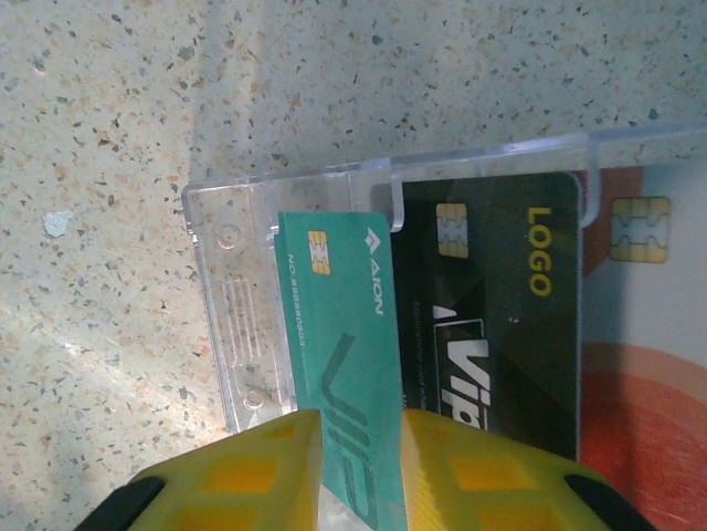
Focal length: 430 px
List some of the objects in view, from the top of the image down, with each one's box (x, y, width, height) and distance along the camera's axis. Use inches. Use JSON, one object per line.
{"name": "clear plastic card holder", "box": [182, 121, 525, 312], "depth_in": 6.0}
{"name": "black plastic card", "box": [392, 173, 189, 286], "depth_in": 3.2}

